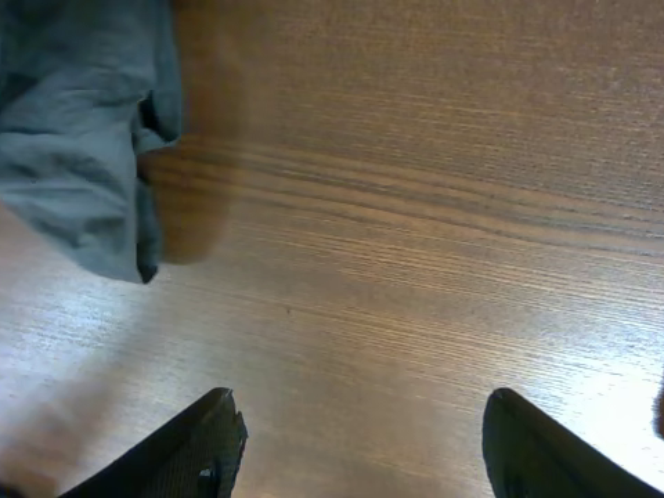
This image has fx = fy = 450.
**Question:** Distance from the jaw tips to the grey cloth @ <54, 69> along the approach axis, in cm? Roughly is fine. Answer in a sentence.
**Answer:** The axial distance from the jaws to the grey cloth @ <54, 69> is 20 cm.

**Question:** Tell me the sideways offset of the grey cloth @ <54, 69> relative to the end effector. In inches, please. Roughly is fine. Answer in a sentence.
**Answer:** The left/right displacement of the grey cloth @ <54, 69> relative to the tool tip is 7 in left.

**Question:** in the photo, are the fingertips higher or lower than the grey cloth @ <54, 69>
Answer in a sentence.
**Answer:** In the photo, the fingertips appear lower than the grey cloth @ <54, 69>.

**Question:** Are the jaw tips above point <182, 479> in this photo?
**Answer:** Yes.

